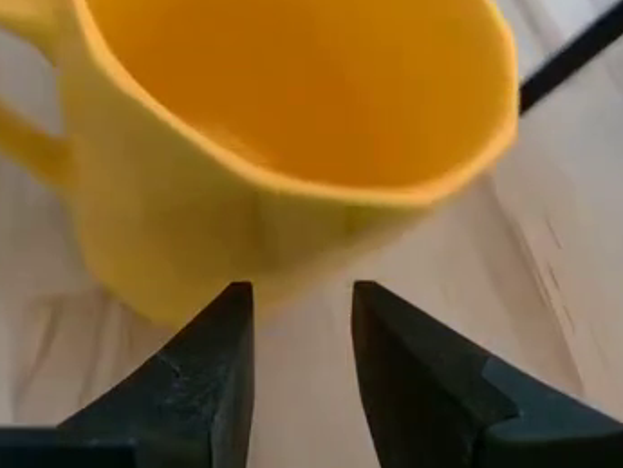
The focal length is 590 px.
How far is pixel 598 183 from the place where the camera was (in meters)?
0.279

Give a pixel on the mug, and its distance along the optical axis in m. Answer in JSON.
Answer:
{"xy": [277, 91], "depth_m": 0.162}

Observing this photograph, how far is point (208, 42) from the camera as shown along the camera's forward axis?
149mm

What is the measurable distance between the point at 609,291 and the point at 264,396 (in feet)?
0.514

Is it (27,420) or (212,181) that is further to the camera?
(27,420)

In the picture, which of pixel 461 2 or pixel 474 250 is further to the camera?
pixel 474 250

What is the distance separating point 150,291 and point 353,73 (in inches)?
2.94

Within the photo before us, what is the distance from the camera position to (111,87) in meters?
0.086

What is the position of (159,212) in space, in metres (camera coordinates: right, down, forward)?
(-0.028, -0.004, 0.104)

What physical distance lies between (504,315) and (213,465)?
17.9 centimetres

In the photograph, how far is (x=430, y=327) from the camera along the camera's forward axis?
87 mm

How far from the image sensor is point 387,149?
145 millimetres

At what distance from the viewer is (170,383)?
2.60 inches

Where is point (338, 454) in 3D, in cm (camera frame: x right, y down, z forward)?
(0.7, 6.3, 17.2)

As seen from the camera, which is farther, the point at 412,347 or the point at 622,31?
the point at 622,31

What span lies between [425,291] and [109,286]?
10.9 centimetres

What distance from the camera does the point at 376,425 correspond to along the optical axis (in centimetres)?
9.3

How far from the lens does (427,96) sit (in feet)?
0.442
